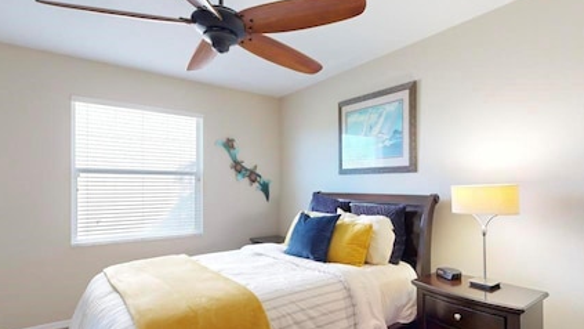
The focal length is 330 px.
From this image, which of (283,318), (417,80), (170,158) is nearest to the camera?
(283,318)

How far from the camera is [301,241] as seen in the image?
2.53 meters

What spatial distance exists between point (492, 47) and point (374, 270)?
1774mm

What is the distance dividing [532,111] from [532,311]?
1.24 m

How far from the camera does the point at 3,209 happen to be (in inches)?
126

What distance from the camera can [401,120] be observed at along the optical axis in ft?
9.25

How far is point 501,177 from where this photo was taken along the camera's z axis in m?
2.07

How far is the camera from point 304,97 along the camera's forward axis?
13.7 feet

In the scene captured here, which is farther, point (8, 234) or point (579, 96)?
point (8, 234)

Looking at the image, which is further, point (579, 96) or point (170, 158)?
point (170, 158)

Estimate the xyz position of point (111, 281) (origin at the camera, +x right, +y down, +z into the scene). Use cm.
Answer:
(-101, 68, 203)

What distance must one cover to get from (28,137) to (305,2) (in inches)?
117

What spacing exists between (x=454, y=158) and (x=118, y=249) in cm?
336

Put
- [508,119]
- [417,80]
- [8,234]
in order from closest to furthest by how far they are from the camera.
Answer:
[508,119], [417,80], [8,234]

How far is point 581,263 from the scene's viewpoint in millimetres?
1640

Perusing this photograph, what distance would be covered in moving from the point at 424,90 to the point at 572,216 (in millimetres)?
1428

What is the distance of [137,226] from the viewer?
148 inches

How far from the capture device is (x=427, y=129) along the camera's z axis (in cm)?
261

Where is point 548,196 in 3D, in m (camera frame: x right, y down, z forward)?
(1.61, 0.20, 1.81)

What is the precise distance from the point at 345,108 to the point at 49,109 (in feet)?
9.05

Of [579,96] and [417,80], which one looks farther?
[417,80]

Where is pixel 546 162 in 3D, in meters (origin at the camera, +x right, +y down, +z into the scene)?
(1.61, -0.01, 1.85)

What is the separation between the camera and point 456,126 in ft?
7.85
